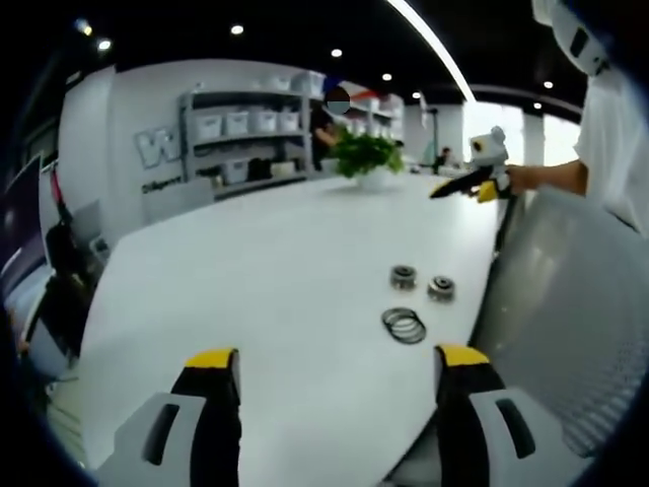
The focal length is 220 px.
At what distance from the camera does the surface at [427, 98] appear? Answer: 4.01 m
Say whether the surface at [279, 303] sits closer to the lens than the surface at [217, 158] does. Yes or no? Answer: yes
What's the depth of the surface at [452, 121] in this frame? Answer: 3.84 m
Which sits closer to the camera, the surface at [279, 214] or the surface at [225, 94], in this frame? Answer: the surface at [279, 214]
